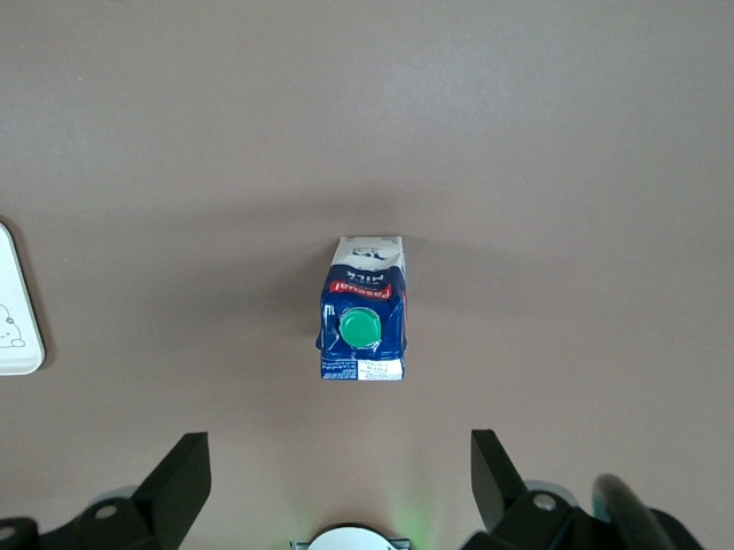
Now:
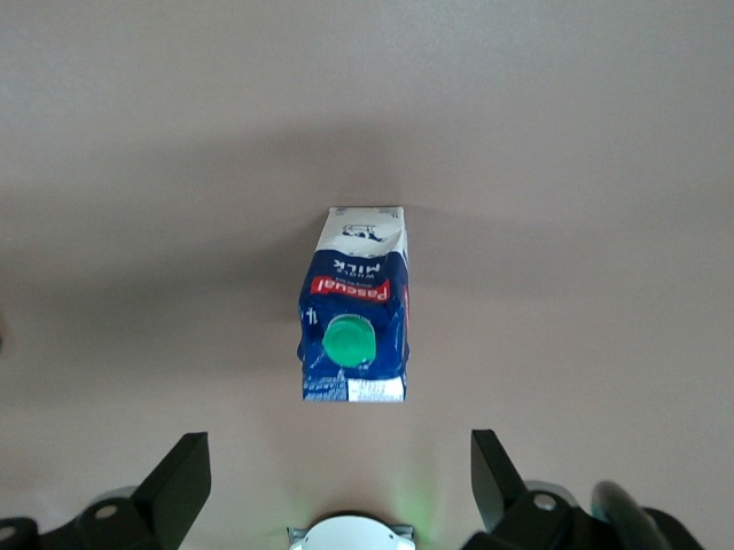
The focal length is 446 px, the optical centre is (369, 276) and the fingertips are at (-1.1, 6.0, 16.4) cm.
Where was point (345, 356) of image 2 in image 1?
[356, 338]
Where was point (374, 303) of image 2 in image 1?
[379, 300]
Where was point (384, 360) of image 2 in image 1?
[387, 343]
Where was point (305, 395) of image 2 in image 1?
[323, 375]
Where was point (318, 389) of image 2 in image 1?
[333, 368]
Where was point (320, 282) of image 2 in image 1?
[337, 284]
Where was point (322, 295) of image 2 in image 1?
[339, 293]
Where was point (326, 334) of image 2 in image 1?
[341, 321]
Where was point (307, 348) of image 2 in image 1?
[326, 336]
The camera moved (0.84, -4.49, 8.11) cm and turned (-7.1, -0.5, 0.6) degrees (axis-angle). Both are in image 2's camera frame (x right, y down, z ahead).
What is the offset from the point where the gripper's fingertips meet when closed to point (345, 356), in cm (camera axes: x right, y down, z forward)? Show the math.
In image 1: (356, 338)
Lens distortion: small
Without the rotation = (356, 338) rotated by (7.1, 0.5, -0.6) degrees = (360, 282)
Parallax in y = 282 - 356 = -74 px
Pixels from centre = 282 - 276 = 6 px
Depth = (focal length * move down - pixels from centre * move ahead) / parallax = (446 * (-4.49) - 6 * 8.11) / (-74) = (-2002.54 - 48.66) / (-74) = -2051.2 / (-74) = 27.7 cm
Right of the camera = (x - centre x) * depth / focal length = (345 - 369) * 27.7 / 446 = -1.5 cm
Down from the camera = (y - centre y) * depth / focal length = (356 - 276) * 27.7 / 446 = 5.0 cm
Offset = (right, down, depth) - fingertips = (-1.5, 5.0, 27.7) - (-1.1, 6.0, 16.4) = (-0.4, -1.0, 11.3) cm
If I closed now, would that point be between the fingertips? no
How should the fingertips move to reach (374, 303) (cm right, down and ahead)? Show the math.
In image 1: (379, 300)
Lens distortion: small
Without the rotation = (379, 300) rotated by (7.1, 0.5, -0.6) degrees = (383, 245)
Parallax in y = 245 - 303 = -58 px
Pixels from centre = 245 - 276 = -31 px
Depth = (focal length * move down - pixels from centre * move ahead) / parallax = (446 * (-4.49) - (-31) * 8.11) / (-58) = (-2002.54 - (-251.41)) / (-58) = -1751.13 / (-58) = 30.2 cm
Right of the camera = (x - centre x) * depth / focal length = (374 - 369) * 30.2 / 446 = 0.3 cm
Down from the camera = (y - centre y) * depth / focal length = (303 - 276) * 30.2 / 446 = 1.8 cm
Offset = (right, down, depth) - fingertips = (0.3, 1.8, 30.2) - (-1.1, 6.0, 16.4) = (1.4, -4.2, 13.8) cm
If I closed now, would that point be between the fingertips? no
